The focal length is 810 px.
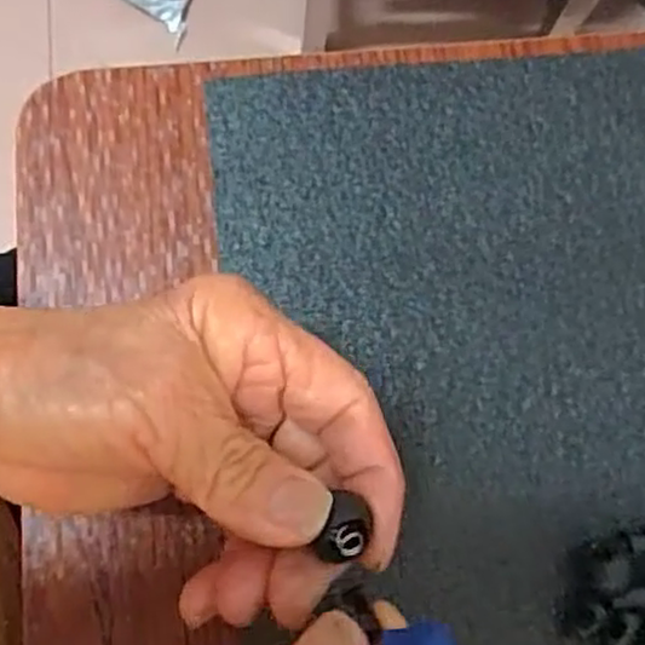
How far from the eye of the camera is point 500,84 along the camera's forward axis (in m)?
0.316

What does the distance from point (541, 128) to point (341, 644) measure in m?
0.214

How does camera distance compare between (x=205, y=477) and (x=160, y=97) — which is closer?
(x=205, y=477)

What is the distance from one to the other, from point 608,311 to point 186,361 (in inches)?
6.68

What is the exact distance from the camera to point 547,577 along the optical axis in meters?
0.280

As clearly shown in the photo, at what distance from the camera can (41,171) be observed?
1.005 ft

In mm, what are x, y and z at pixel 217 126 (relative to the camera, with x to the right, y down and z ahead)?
(-40, -76, 306)

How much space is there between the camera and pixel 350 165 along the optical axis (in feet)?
1.000

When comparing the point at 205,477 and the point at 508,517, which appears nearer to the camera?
the point at 205,477

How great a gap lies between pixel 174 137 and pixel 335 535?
17.9cm

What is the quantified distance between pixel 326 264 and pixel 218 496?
0.373 ft

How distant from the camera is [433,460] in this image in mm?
288

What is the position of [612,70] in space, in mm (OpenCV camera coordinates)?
(116, -101, 322)

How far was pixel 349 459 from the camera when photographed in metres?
0.218

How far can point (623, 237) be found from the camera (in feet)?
1.018

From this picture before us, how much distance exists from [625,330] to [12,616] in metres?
0.261

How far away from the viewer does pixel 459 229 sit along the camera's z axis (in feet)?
0.997

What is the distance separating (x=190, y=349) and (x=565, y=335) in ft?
0.500

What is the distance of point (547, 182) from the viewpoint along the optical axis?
1.023ft

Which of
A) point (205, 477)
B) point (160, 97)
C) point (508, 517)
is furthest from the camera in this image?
point (160, 97)

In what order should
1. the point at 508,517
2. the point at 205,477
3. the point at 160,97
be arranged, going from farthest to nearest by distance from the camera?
the point at 160,97
the point at 508,517
the point at 205,477

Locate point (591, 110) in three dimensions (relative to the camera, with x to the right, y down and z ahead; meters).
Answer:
(0.107, -0.085, 0.321)
